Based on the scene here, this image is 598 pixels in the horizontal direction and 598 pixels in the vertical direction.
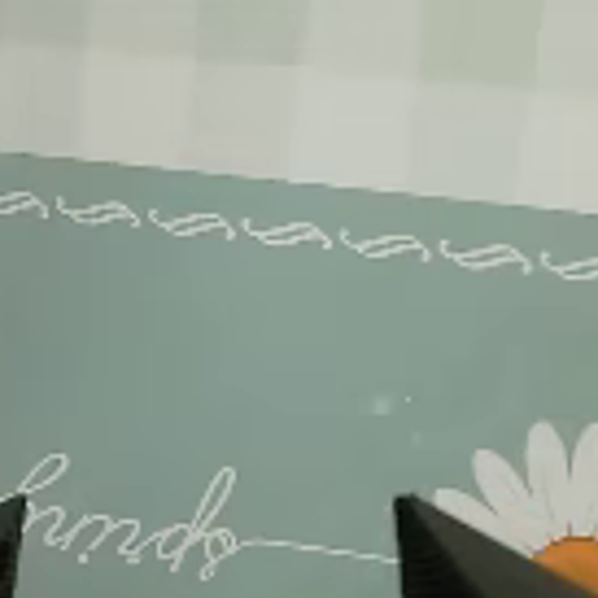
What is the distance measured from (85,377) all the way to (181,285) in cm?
5.2

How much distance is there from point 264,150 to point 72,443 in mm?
134

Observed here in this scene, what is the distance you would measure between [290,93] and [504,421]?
0.464ft

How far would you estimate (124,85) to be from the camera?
14.43 inches

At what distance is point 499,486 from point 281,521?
0.266 feet

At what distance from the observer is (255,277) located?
0.371 meters

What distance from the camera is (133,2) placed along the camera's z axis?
0.364 meters

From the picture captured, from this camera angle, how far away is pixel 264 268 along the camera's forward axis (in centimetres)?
37.0

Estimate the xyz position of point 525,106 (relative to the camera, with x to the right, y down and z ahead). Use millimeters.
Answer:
(78, -67, 361)

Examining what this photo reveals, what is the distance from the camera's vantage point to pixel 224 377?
1.229 feet

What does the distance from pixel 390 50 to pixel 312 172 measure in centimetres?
5.0

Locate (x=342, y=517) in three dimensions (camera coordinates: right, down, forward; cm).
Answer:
(1.6, 8.2, 37.6)

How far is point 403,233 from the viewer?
0.367m

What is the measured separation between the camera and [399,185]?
36.5cm

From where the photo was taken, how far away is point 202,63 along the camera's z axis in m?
0.364

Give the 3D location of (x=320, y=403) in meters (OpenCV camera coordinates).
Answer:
(0.008, 0.039, 0.373)

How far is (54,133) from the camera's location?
0.370 metres

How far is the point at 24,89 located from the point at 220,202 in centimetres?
8.5
